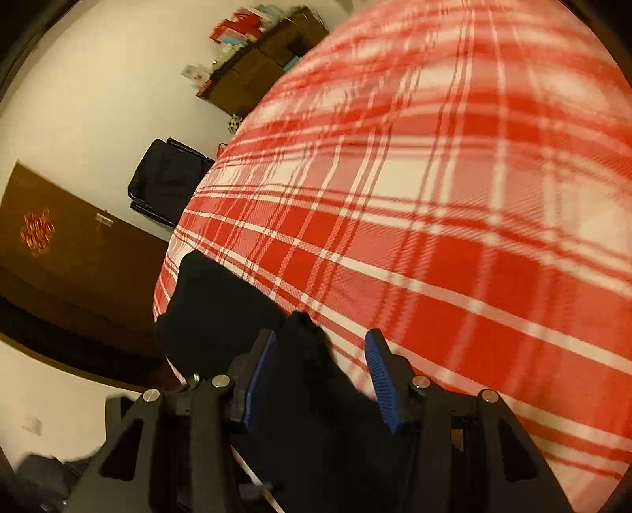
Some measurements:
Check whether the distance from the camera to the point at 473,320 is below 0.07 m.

Nope

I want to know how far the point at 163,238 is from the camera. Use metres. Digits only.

1.78

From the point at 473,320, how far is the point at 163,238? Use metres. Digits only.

2.21

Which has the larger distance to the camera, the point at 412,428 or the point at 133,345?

point at 133,345

